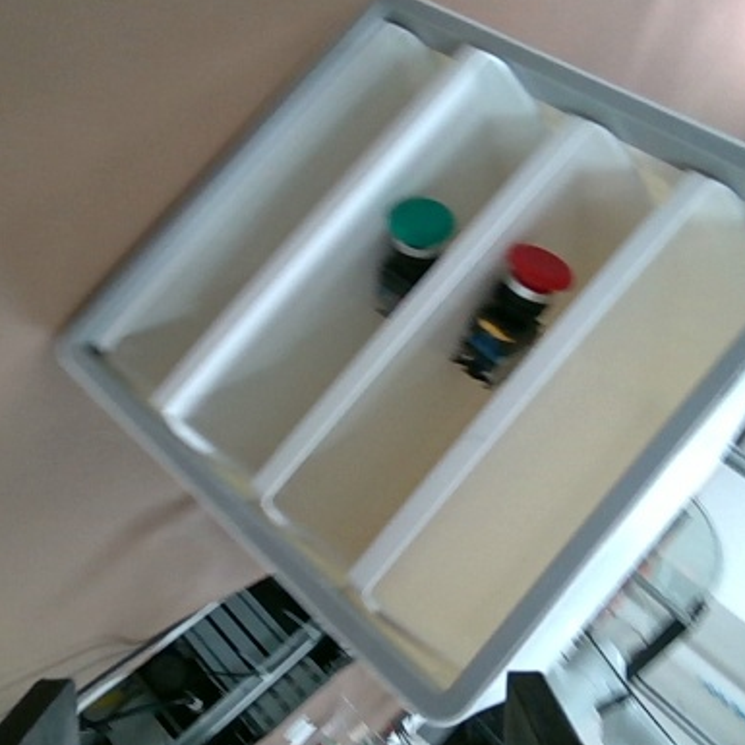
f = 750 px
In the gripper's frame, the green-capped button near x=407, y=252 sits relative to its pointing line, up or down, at 127mm up.
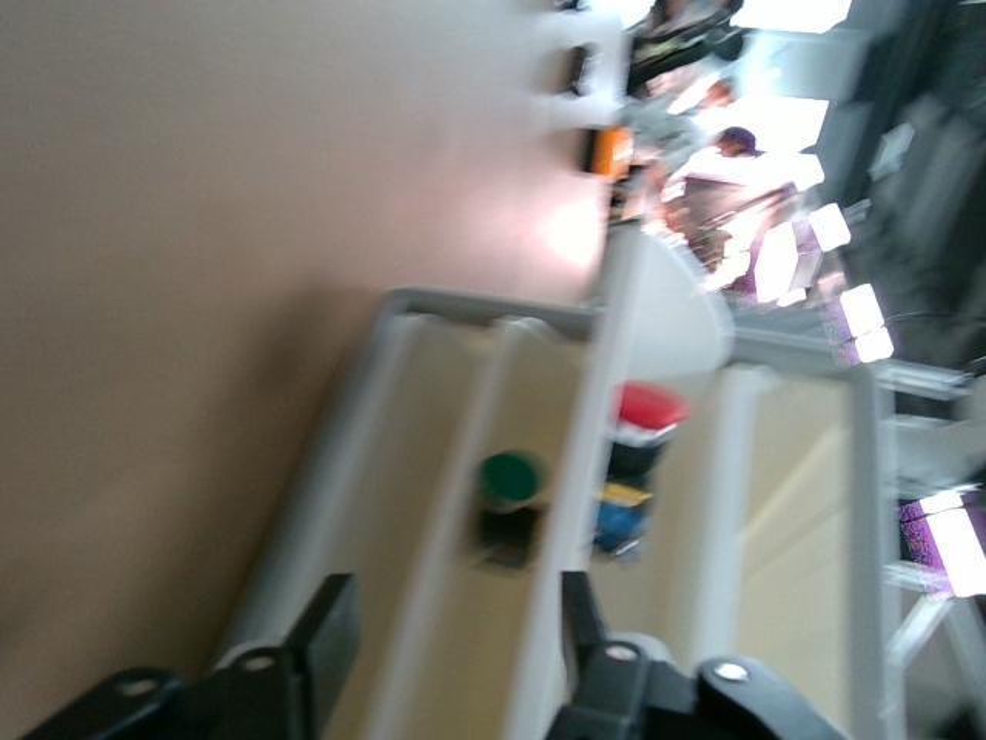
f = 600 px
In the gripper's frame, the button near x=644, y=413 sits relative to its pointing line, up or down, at 33mm up.
